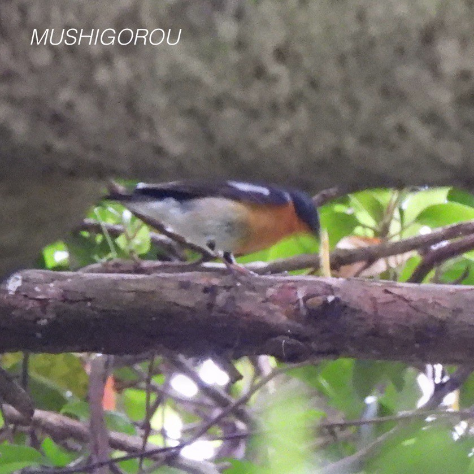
How far do you reckon the spot at column 141, row 82 is from the bird near column 224, row 213 (meters)? -> 0.325
How far do you reckon the spot at column 14, row 286 is from the spot at column 256, row 61 (meters)? -> 0.154
I'd like the distance from the camera to the spot at column 256, row 61. [meters] -> 0.251
Is the distance from the camera to the bird near column 224, row 213 smaller than the distance from the camera to the spot at column 141, row 82? Return a boolean. -> False
Please report the distance between the lens and the spot at column 66, row 114. [meters] -> 0.252
So is the spot at column 14, row 286 further from the camera than 0.2 m, would you say? Return a boolean. -> True
